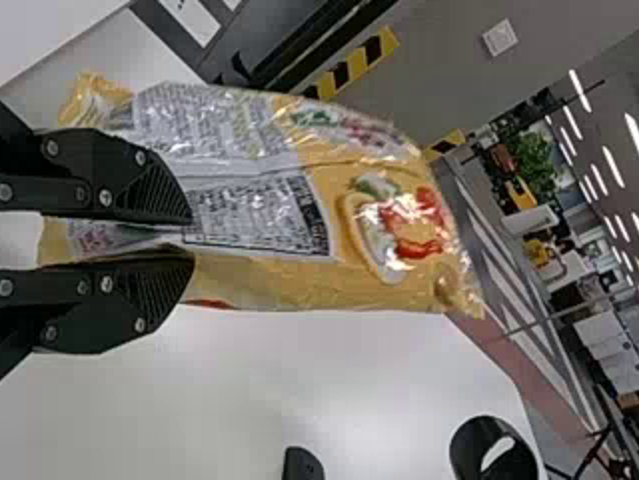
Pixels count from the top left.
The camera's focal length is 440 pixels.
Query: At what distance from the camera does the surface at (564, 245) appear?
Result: ~27.7 feet
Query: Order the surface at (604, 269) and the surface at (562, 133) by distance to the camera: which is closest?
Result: The surface at (562, 133)
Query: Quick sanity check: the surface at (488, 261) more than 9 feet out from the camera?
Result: Yes
